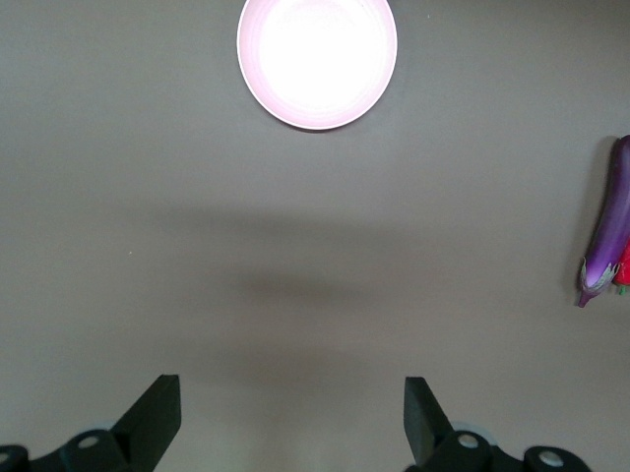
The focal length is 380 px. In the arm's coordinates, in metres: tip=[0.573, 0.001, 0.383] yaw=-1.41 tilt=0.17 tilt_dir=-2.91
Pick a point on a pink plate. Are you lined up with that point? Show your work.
Pink plate: at (317, 59)
Spot straight below the gripper: (306, 213)
Error right in the image ~ 0.019 m
Error up in the image ~ 0.200 m
Image right, in the arm's axes = (cos(yaw), sin(yaw)) = (cos(-1.41), sin(-1.41)) = (0.160, -0.987)
Image up, in the arm's axes = (-sin(yaw), cos(yaw)) = (0.987, 0.160)
Move = error right * image right + error up * image up = 0.019 * (0.160, -0.987) + 0.200 * (0.987, 0.160) = (0.200, 0.013) m
Target = tip + move = (0.573, 0.001) + (0.200, 0.013) = (0.773, 0.014) m
Length of the move = sqrt(0.200**2 + 0.013**2) = 0.200 m
Lined up (within 0.02 m)? 0.200 >= 0.02, so no
